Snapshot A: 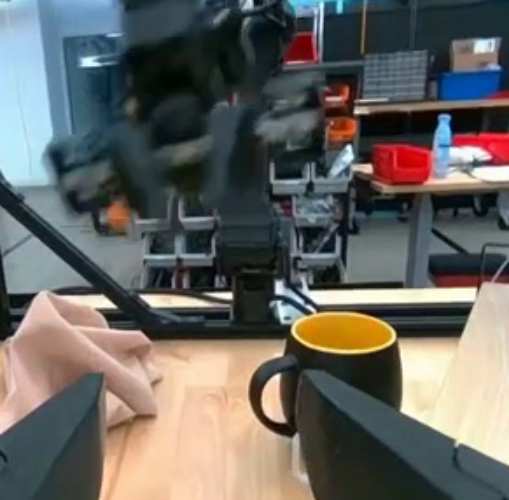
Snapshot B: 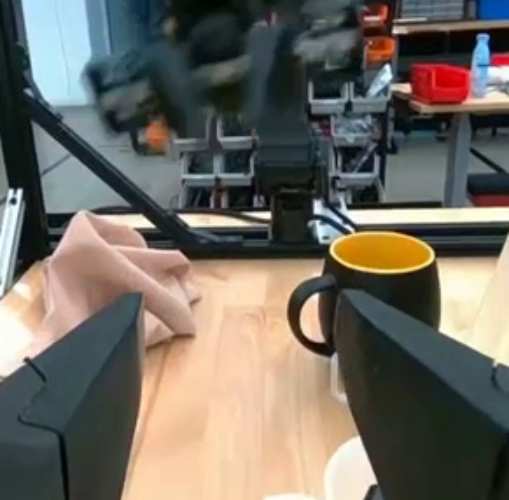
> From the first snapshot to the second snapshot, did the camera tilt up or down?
down
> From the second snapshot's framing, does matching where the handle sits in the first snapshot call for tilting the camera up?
yes
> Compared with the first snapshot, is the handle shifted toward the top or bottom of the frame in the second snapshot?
top
